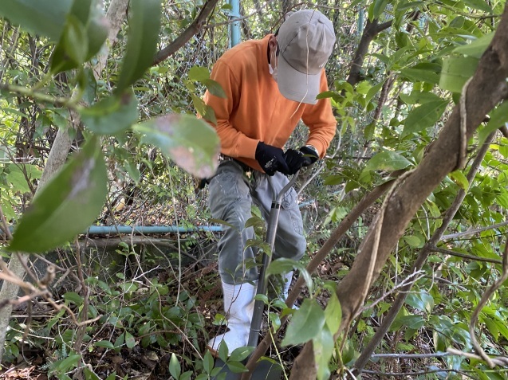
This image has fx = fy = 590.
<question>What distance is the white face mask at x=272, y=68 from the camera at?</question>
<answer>Around 259 cm</answer>
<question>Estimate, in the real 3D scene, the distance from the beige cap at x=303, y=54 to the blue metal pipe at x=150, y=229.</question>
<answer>Around 112 cm</answer>
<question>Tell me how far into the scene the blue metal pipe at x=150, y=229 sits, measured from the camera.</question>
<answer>Around 288 cm</answer>
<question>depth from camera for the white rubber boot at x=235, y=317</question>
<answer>Around 238 cm</answer>
